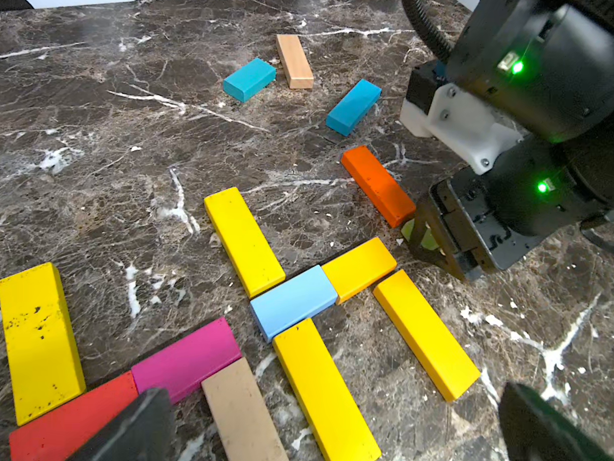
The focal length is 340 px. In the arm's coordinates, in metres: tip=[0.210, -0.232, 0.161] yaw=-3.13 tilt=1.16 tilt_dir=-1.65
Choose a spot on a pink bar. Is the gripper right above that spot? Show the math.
Pink bar: at (175, 370)
Going straight down, the gripper lands at: (285, 453)
Error right in the image ≈ -0.072 m
Error up in the image ≈ 0.039 m
Image right, in the arm's axes = (cos(yaw), sin(yaw)) = (cos(-3.13), sin(-3.13)) = (-1.000, -0.012)
Image up, in the arm's axes = (-sin(yaw), cos(yaw)) = (0.012, -1.000)
Move = error right * image right + error up * image up = -0.072 * (-1.000, -0.012) + 0.039 * (0.012, -1.000) = (0.072, -0.038) m
Target = tip + move = (0.210, -0.232) + (0.072, -0.038) = (0.282, -0.270) m
Distance to move = sqrt(0.072^2 + (-0.038)^2) = 0.081 m
Lined up (within 0.02 m)? 0.081 >= 0.02, so no
